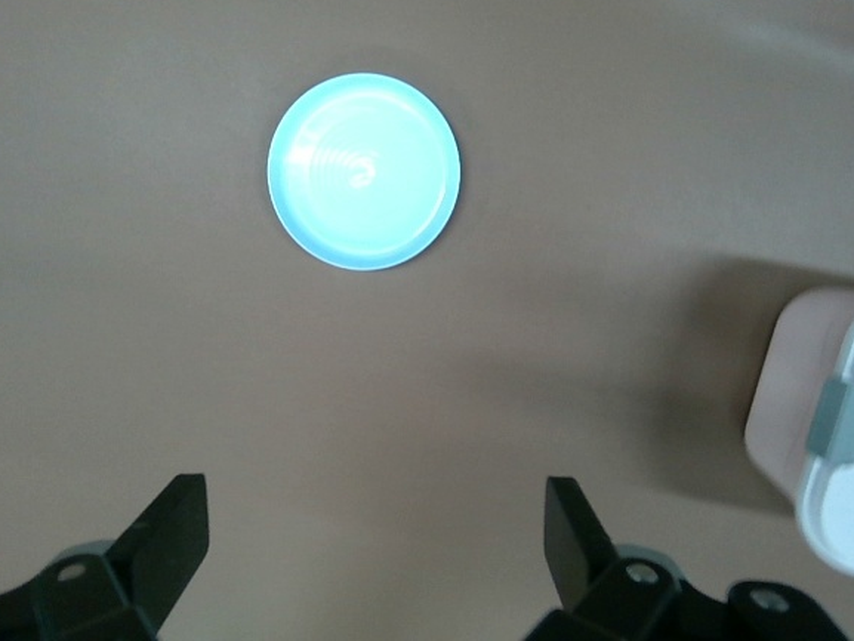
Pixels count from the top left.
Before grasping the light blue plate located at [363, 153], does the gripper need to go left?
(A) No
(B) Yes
(B)

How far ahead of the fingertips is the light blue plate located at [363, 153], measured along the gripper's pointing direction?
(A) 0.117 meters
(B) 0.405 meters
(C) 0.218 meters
(B)

